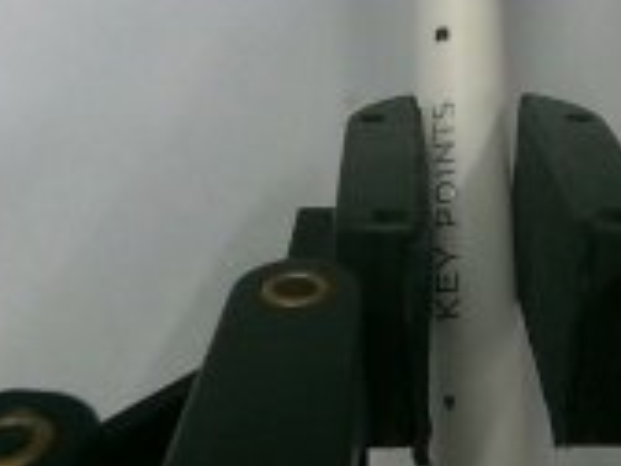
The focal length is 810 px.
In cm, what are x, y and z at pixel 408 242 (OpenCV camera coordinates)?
(1.0, 0.1, 7.6)

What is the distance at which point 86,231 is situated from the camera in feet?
0.44

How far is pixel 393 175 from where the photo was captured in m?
0.09

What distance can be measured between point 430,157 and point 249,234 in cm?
4.4

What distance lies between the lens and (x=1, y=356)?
0.418ft

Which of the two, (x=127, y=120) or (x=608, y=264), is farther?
(x=127, y=120)

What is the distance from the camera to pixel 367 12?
14.5cm

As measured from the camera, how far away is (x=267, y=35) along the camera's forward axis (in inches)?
5.69

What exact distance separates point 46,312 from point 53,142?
2.9cm

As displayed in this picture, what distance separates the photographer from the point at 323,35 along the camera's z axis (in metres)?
0.14

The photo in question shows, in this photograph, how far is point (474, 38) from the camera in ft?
0.31

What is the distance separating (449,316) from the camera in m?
0.09

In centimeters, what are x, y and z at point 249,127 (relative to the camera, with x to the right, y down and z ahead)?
(-1.0, -1.8, 13.9)

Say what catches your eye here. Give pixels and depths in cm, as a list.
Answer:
- white pen (452, 20): 9.7 cm

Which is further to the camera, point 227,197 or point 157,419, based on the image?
point 227,197

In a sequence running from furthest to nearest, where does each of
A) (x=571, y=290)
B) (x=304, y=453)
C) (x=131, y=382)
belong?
1. (x=131, y=382)
2. (x=571, y=290)
3. (x=304, y=453)

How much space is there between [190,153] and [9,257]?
3.2cm
